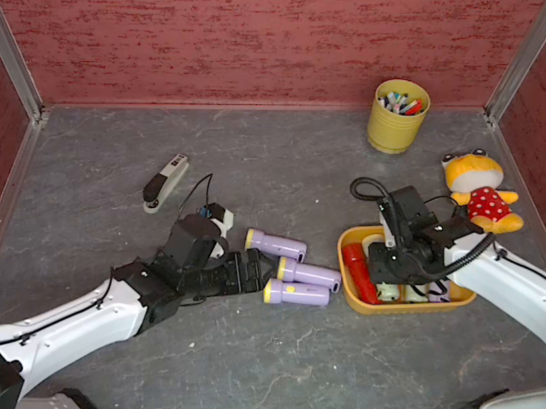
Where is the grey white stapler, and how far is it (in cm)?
(175, 170), 105.9 cm
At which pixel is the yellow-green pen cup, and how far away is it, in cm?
(398, 111), 105.1 cm
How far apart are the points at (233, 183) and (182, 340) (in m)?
0.358
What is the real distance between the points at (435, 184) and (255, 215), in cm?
42.1
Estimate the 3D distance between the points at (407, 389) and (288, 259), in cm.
29.6
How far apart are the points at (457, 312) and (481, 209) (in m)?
0.220
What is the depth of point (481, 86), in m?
1.211
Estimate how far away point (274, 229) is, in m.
1.015
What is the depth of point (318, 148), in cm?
115.4
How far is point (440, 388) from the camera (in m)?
0.819
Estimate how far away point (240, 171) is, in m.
1.114
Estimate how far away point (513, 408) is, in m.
0.587
